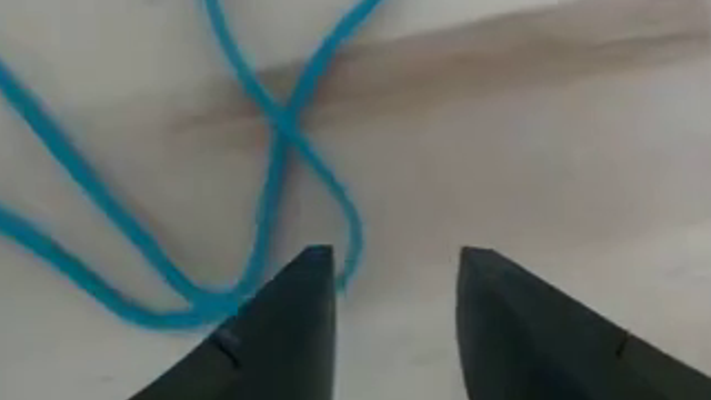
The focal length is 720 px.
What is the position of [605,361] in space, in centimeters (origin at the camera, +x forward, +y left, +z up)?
(7.2, -2.4, -1.6)

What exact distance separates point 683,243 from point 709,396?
69 mm

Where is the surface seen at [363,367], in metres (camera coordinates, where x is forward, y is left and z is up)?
(0.132, -0.001, -0.030)

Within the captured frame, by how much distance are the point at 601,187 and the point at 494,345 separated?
0.152 ft

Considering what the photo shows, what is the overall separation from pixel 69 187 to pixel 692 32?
10.4cm

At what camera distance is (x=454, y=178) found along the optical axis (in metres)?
0.121

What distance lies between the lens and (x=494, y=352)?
0.090 metres

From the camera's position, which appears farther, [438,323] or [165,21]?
[438,323]

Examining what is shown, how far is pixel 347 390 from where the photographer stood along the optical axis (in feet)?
0.436

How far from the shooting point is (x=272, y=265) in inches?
4.86

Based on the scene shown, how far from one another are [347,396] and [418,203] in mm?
39

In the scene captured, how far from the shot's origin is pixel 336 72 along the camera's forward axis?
0.113m

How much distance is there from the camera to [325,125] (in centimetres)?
11.6

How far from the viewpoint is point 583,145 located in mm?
121

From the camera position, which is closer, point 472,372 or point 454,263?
point 472,372

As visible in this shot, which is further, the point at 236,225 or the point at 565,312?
the point at 236,225

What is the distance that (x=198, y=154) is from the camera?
11.6 centimetres
